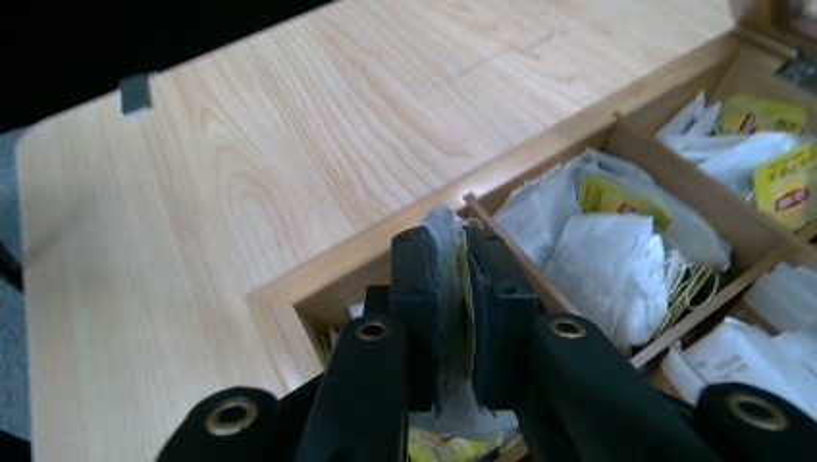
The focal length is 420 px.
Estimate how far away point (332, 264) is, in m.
0.134
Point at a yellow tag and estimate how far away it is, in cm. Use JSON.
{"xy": [606, 197], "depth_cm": 15.2}
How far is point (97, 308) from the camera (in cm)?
22.2
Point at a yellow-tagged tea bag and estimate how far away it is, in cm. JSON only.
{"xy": [752, 114], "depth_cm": 17.7}
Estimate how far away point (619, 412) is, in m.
0.051
